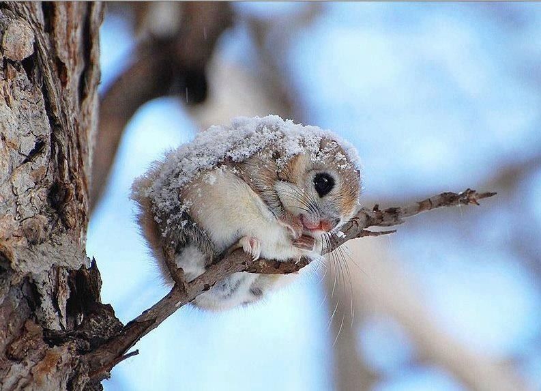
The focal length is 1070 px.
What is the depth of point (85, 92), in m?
0.62
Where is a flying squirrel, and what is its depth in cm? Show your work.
Location: (247, 201)
Endpoints: (145, 236), (358, 162)
Size in the image = sqrt((358 - 145)^2 + (236 - 162)^2) = 225 px
Actual size ≈ 11.0 cm
Depth = focal length * actual size / size in the image = 1070 * 11.0 / 225 = 52.3 cm
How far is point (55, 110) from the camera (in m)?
0.49
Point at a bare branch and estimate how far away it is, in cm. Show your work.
Location: (256, 267)
Endpoints: (86, 356), (488, 196)
Size in the image = sqrt((488 - 86)^2 + (356 - 196)^2) = 433 px
Actual size ≈ 18.1 cm
Depth = focal length * actual size / size in the image = 1070 * 18.1 / 433 = 44.7 cm
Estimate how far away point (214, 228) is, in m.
0.50
